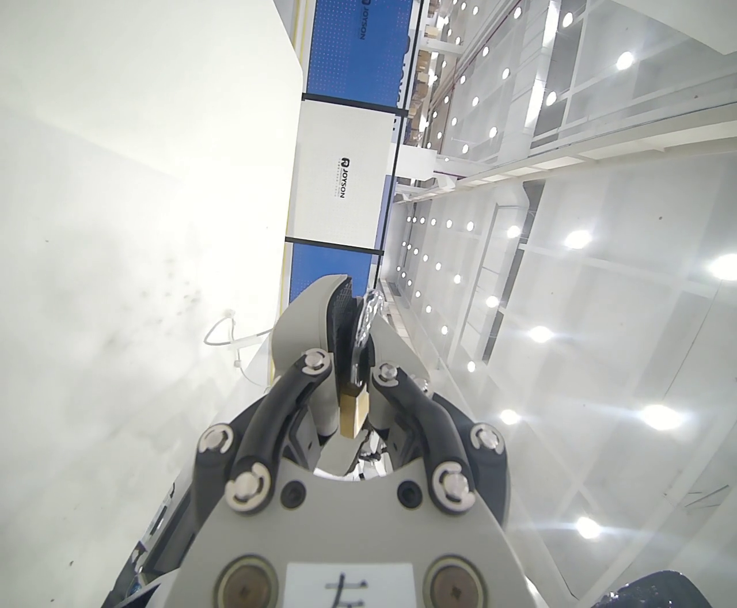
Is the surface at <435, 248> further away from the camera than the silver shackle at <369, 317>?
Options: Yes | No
Yes
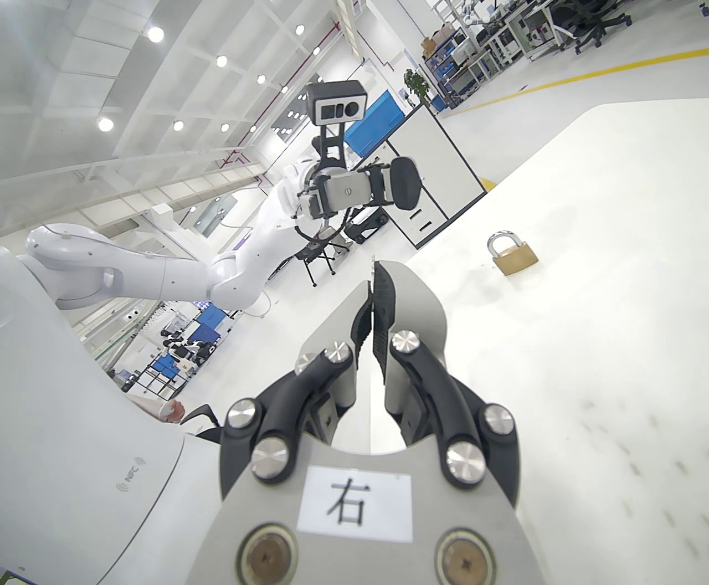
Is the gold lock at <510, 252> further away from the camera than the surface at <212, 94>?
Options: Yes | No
No
